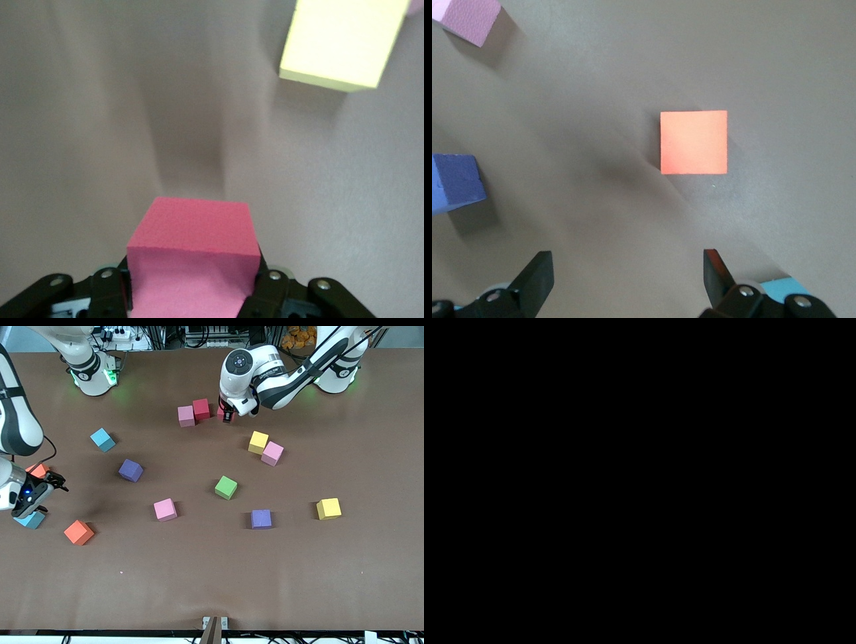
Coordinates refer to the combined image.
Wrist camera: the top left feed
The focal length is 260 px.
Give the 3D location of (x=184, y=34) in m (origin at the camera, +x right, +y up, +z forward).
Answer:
(-0.027, 0.118, 0.236)

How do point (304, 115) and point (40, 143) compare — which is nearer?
point (304, 115)

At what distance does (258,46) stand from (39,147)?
0.274 metres

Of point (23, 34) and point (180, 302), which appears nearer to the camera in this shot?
point (180, 302)

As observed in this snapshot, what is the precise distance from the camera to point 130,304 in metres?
0.119

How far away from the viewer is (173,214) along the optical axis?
14.3 centimetres

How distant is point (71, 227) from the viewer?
1.051ft

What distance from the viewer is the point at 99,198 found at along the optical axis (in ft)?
0.987

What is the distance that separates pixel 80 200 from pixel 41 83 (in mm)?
139

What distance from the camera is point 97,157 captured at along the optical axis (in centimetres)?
28.9

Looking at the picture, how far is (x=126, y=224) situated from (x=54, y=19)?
23.2 centimetres

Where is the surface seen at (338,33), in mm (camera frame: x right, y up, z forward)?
(74, 76, 151)

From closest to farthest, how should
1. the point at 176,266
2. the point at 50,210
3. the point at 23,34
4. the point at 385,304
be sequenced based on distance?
1. the point at 176,266
2. the point at 385,304
3. the point at 23,34
4. the point at 50,210

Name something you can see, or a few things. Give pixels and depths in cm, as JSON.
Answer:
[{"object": "bright pink cube", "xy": [193, 259], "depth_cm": 11.3}, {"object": "pale yellow foam cube", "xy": [341, 43], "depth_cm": 15.2}]

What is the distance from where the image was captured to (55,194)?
31.5cm

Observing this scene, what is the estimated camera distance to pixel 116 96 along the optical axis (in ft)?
0.873

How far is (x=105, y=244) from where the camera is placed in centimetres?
31.4

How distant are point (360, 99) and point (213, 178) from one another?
0.150 metres
